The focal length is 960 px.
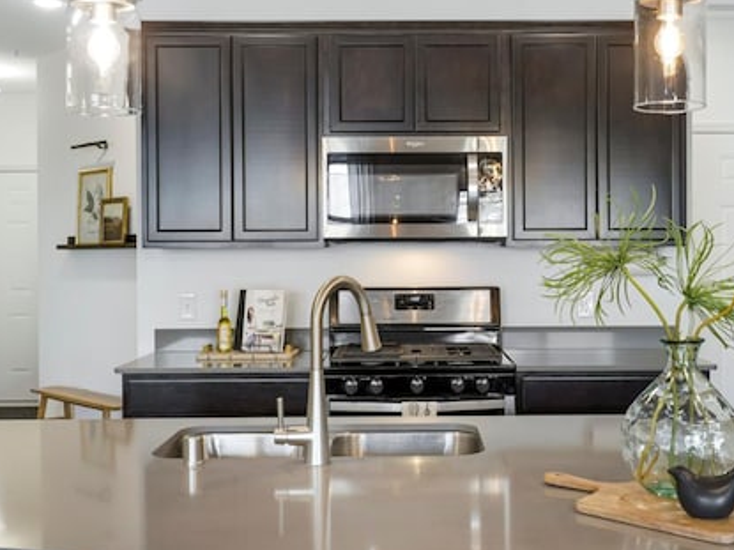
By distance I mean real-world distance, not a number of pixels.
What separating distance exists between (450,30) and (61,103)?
3.48 meters

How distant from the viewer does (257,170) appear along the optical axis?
4.17 m

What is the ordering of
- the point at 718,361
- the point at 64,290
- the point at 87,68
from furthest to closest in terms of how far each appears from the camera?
1. the point at 64,290
2. the point at 718,361
3. the point at 87,68

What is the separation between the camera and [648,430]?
5.44 feet

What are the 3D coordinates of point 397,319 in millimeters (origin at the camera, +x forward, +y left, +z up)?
(4290, -135, -197)

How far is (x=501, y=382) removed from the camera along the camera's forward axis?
380cm

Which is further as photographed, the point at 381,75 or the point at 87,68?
the point at 381,75

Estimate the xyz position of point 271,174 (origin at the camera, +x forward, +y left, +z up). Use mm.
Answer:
(4166, 409, 434)

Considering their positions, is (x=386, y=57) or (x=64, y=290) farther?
(x=64, y=290)

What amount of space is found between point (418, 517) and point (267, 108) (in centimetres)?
280

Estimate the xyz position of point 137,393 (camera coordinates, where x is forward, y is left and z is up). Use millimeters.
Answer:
(3840, 896, -463)

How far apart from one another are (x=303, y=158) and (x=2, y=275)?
16.4ft

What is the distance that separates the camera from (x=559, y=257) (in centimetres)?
429

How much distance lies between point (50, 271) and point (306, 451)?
500 centimetres

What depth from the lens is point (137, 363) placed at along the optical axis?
3.99 metres

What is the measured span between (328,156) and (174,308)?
999 millimetres

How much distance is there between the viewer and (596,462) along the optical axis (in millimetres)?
2017

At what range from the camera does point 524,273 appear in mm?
4306

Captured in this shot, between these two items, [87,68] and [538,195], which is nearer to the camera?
[87,68]

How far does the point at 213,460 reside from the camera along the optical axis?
6.95ft

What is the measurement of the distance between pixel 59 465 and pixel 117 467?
0.42 feet

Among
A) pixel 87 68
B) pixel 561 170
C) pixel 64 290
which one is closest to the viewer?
pixel 87 68

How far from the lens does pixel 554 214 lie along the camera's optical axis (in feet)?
13.5
